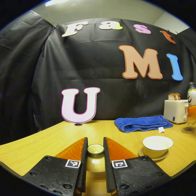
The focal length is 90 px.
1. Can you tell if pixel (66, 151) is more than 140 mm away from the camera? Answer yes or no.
no
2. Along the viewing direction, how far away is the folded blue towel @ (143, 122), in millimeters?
472 mm
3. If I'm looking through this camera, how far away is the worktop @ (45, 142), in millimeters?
234 mm
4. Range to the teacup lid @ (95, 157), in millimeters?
81 mm
